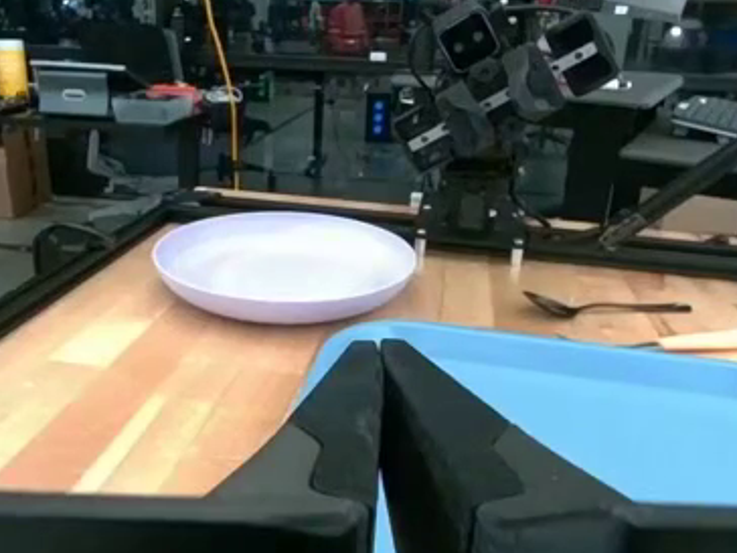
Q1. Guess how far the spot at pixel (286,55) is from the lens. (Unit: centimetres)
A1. 337.7 centimetres

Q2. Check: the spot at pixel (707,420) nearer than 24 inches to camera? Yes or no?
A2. yes

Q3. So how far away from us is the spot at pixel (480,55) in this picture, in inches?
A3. 22.6 inches

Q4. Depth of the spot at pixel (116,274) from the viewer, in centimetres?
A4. 64.3 centimetres

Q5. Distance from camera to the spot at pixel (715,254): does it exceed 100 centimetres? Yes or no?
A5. no

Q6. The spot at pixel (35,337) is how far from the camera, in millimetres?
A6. 513 millimetres

